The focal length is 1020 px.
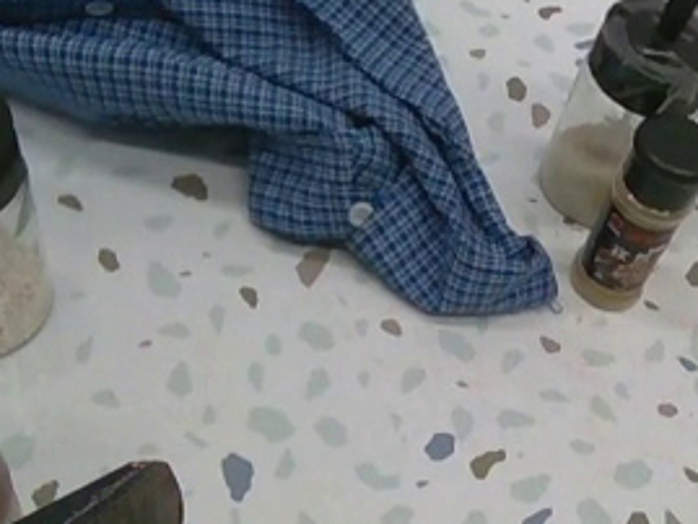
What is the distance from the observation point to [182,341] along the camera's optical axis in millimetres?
468

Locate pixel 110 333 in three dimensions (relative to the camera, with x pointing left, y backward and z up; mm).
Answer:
(103, -467, -32)

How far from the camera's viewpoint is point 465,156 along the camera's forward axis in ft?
1.60

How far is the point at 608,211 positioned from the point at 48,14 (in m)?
0.28

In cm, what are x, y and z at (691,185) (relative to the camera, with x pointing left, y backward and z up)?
(-15.1, -43.2, 3.4)

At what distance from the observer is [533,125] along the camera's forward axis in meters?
0.58

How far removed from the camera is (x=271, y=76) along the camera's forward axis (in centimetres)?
51.1

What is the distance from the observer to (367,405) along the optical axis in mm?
459

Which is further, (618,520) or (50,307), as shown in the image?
(50,307)

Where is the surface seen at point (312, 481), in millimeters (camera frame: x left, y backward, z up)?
(15, -434, -93)

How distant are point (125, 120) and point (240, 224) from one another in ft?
0.23

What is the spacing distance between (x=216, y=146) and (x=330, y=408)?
0.528 feet

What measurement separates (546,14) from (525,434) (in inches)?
12.07

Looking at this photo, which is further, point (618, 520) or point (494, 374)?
point (494, 374)

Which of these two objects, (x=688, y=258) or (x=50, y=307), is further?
(x=688, y=258)

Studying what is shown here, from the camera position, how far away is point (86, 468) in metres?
0.43

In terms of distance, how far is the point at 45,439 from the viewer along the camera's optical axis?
1.422ft

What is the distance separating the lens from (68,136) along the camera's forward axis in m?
0.53

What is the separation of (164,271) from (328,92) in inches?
4.48

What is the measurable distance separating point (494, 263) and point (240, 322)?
0.12 m

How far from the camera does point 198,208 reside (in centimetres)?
51.6

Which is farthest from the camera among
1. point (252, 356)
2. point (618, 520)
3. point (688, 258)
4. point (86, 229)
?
point (688, 258)

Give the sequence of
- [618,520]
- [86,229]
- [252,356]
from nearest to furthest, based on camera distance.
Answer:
1. [618,520]
2. [252,356]
3. [86,229]
